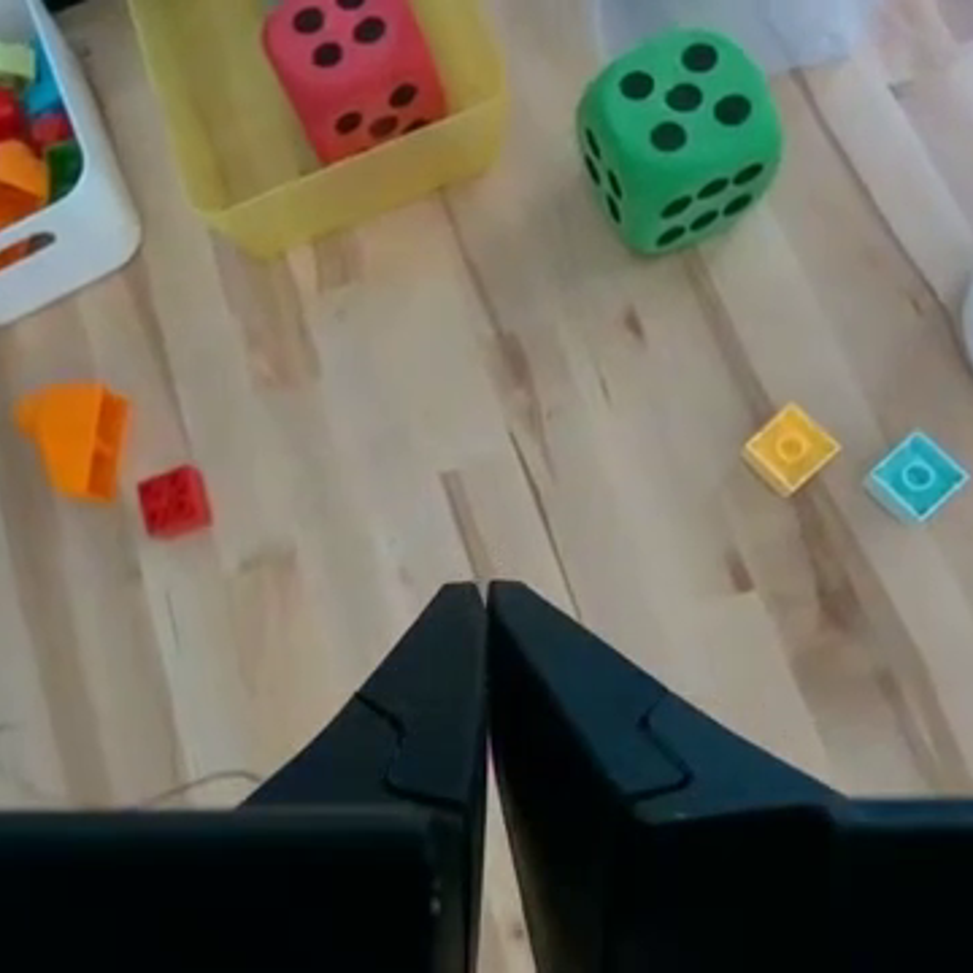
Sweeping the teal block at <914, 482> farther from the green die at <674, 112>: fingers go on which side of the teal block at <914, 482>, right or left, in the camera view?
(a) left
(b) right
(a) left
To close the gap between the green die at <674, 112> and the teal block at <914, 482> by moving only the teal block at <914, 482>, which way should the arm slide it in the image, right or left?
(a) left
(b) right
(a) left
